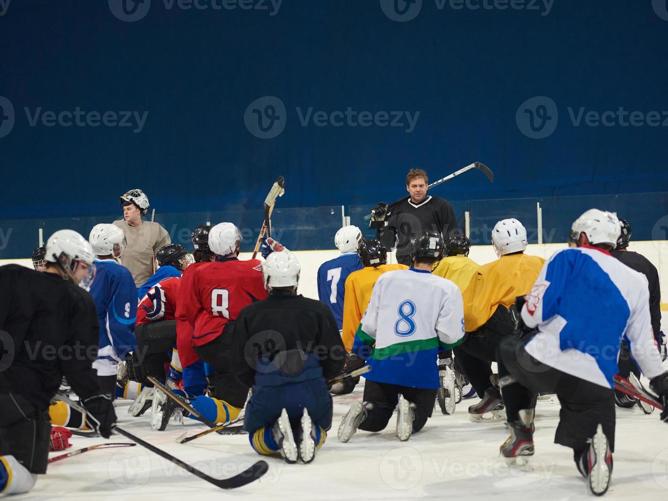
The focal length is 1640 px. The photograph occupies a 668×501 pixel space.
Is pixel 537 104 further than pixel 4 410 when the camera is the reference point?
Yes

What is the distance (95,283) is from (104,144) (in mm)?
20891

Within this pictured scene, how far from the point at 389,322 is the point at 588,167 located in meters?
18.5

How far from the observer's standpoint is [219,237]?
8.17 m

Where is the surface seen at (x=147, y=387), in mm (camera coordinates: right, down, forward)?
(-1054, 777, 9273)

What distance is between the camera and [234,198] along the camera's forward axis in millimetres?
28252

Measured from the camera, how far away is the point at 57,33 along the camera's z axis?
29226mm

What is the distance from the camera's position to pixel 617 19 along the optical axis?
25.5 m

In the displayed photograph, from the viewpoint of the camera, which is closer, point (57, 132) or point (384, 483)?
point (384, 483)

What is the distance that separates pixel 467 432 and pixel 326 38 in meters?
20.2

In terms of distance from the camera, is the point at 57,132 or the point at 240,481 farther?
the point at 57,132

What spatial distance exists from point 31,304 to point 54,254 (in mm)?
273

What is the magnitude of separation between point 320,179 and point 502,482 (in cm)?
2178

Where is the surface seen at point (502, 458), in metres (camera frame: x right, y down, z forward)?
(0.69, 0.86, 6.74)

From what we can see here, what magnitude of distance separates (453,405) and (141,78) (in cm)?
2060

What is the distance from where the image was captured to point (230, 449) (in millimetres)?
7418

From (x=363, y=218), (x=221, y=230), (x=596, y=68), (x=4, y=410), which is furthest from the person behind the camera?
(x=596, y=68)

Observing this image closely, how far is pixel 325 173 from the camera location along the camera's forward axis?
1089 inches

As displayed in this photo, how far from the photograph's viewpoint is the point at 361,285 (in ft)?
29.6

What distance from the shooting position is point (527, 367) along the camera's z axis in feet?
19.7

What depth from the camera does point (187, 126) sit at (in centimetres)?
2870

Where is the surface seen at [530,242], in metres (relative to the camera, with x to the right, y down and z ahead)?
(2.34, -0.09, 19.50)

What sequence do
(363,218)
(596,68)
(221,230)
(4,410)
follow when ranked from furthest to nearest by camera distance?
1. (596,68)
2. (363,218)
3. (221,230)
4. (4,410)
